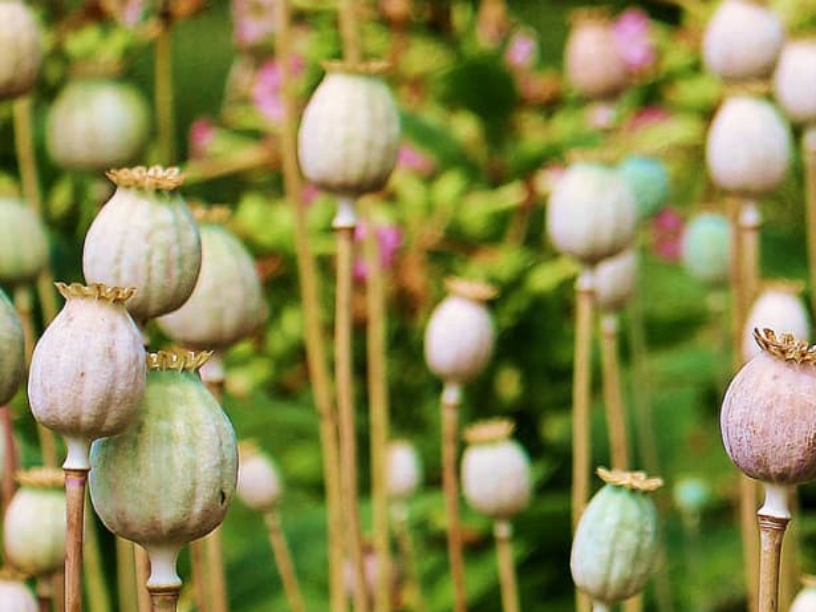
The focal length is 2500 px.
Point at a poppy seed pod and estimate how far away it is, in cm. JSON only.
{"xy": [167, 465], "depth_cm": 65.2}
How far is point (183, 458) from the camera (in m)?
0.653
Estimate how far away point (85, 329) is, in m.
0.649
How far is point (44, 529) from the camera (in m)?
0.812
